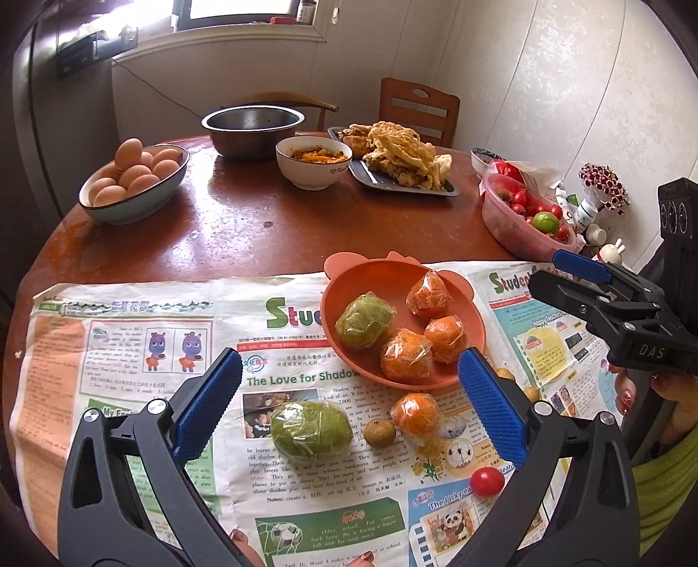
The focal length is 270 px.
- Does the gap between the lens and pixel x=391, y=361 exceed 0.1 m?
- Yes.
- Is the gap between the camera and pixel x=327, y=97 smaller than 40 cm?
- No.
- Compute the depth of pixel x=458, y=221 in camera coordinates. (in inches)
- 16.3 in from the camera.
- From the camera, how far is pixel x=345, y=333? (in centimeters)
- 20.1 cm, roughly.
